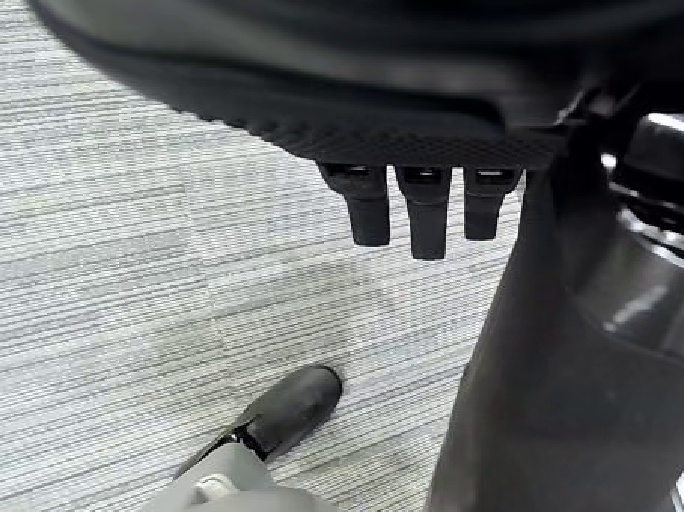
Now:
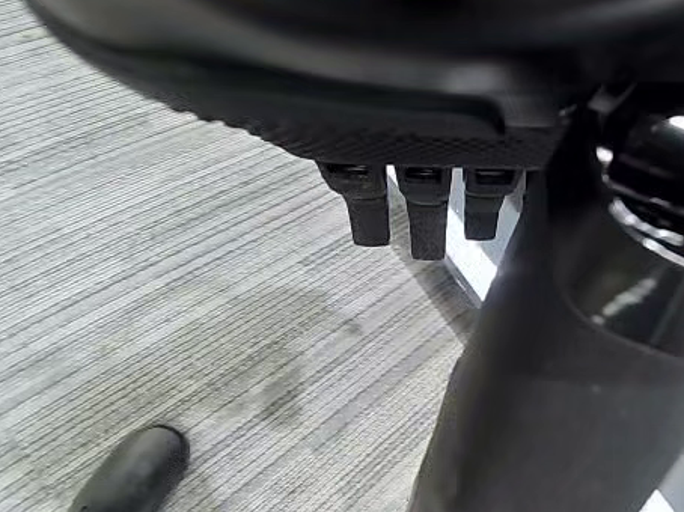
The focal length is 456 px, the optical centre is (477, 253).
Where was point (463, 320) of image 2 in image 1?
hidden
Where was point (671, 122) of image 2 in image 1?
moved
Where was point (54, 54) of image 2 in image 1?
hidden
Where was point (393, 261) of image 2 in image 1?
hidden
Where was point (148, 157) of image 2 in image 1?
hidden
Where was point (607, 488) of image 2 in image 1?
on the gripper
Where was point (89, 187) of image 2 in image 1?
hidden
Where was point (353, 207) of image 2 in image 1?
on the gripper
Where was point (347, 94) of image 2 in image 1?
on the gripper
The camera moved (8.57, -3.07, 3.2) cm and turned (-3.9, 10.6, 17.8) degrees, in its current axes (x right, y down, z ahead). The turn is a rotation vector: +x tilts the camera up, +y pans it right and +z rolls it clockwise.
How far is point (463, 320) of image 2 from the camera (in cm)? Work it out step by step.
Same point in image 1: hidden, so can't triangulate
Depth by eye ≈ 67.9 cm
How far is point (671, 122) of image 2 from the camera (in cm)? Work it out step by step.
Same point in image 1: it moved, so can't triangulate
Depth by eye ≈ 6.8 cm
